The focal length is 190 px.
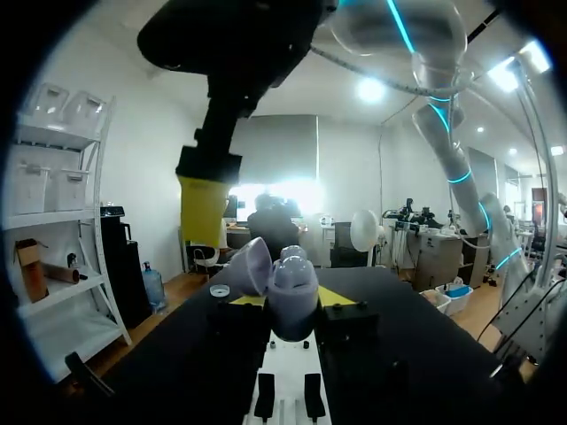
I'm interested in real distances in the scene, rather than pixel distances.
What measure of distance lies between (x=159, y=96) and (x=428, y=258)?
362.2 cm

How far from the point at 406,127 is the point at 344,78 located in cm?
164.3

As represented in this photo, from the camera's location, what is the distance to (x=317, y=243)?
8.092 ft

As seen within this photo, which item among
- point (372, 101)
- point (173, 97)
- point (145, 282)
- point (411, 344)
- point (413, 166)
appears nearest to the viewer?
point (411, 344)

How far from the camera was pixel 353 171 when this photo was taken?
2779 mm

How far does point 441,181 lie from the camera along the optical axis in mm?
2481

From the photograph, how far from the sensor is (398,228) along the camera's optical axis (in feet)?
6.97

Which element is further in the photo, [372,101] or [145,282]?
[372,101]

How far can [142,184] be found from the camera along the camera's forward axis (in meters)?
1.54

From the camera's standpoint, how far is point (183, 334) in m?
0.28

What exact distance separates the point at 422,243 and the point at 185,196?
2173 mm

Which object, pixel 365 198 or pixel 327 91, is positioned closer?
pixel 327 91

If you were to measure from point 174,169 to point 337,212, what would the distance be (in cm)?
246.5

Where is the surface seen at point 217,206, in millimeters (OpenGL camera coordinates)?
(-33, 4, -78)

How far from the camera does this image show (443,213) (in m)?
2.49

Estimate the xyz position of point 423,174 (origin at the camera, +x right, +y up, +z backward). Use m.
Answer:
(2.240, 0.716, -2.562)

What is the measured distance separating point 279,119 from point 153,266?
284.9 cm

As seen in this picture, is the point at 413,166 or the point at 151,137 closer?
the point at 151,137

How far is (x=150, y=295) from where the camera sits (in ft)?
4.07

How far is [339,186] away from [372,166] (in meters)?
0.67

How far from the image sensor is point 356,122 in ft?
8.98

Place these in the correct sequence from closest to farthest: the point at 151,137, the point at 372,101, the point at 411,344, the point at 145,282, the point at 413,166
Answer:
the point at 411,344
the point at 145,282
the point at 151,137
the point at 372,101
the point at 413,166

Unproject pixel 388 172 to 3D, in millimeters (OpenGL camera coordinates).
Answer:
(1614, 745, -2766)
